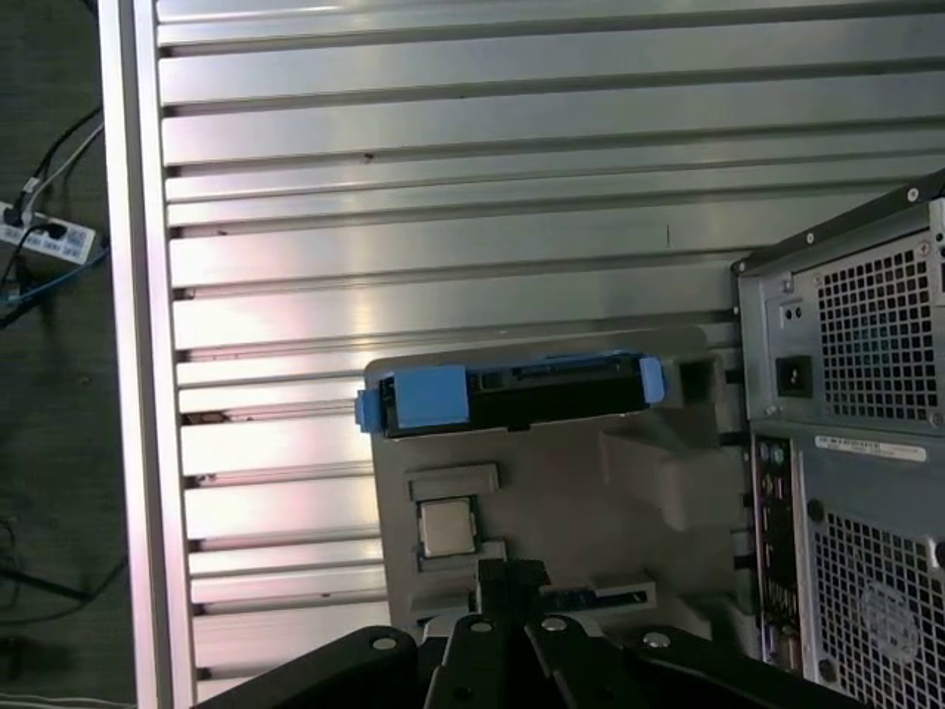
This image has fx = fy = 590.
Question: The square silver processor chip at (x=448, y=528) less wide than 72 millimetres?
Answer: Yes.

